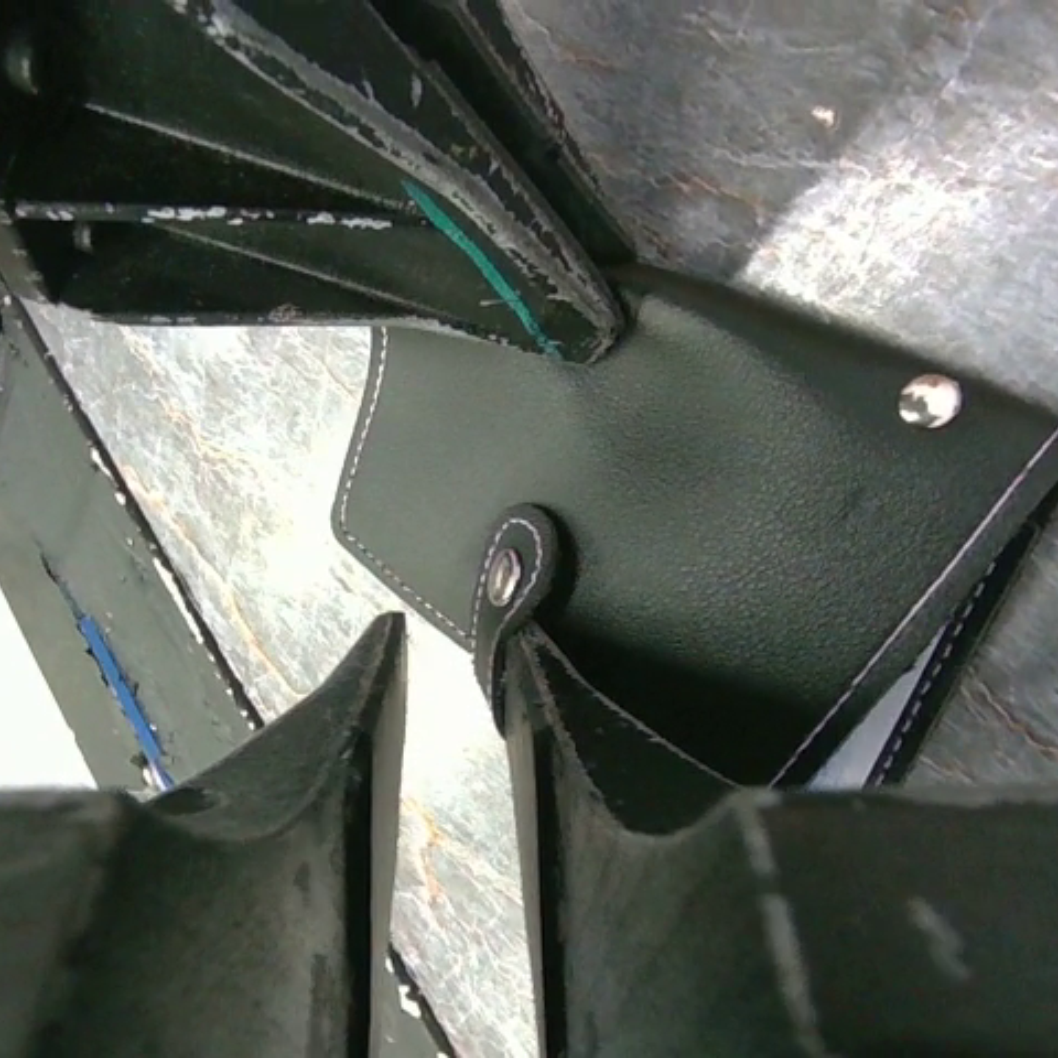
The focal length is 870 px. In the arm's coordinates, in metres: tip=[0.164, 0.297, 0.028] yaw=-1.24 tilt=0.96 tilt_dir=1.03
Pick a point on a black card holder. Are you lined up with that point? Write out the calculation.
Black card holder: pixel (770, 523)
Where the gripper would land, going straight down: (478, 625)
Gap right in the image: about 0.050 m
Gap up in the image: about 0.024 m
Image right, in the arm's axes = (cos(yaw), sin(yaw)) = (cos(-1.24), sin(-1.24)) = (0.325, -0.946)
Image up, in the arm's axes = (-sin(yaw), cos(yaw)) = (0.946, 0.325)
Move = gap right * image right + gap up * image up = 0.050 * (0.325, -0.946) + 0.024 * (0.946, 0.325) = (0.039, -0.040) m
Target = tip + move = (0.164, 0.297) + (0.039, -0.040) = (0.203, 0.257) m
Distance to move = sqrt(0.039^2 + (-0.040)^2) = 0.056 m
Lined up (within 0.02 m)? 0.056 >= 0.02, so no
